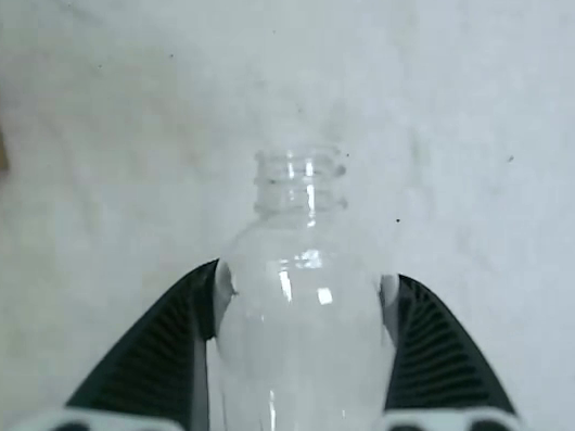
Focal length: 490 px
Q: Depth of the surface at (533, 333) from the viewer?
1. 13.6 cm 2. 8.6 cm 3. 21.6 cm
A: 3. 21.6 cm
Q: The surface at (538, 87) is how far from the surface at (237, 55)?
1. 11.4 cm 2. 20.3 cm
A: 1. 11.4 cm
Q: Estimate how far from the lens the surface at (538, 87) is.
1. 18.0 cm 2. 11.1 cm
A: 1. 18.0 cm
